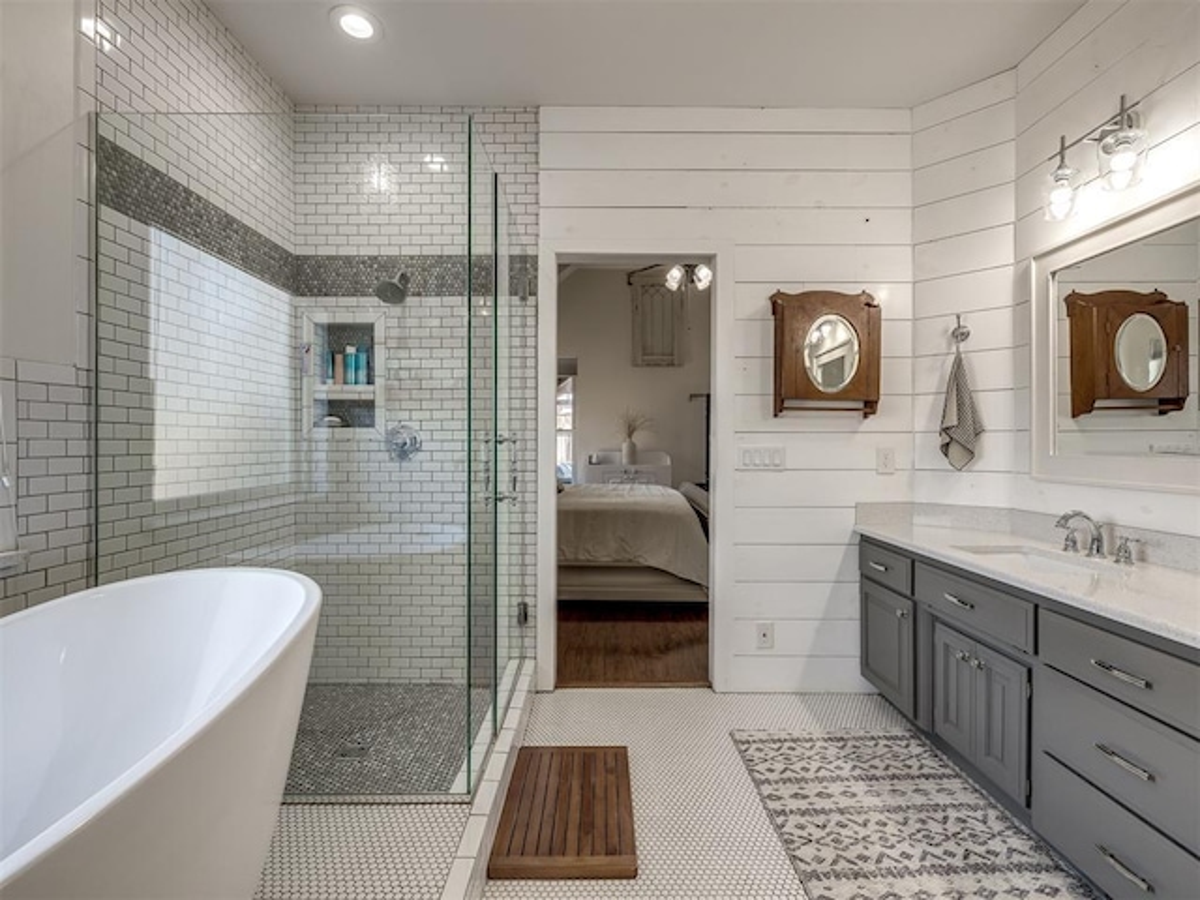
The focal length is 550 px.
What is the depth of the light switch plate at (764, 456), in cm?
262.5
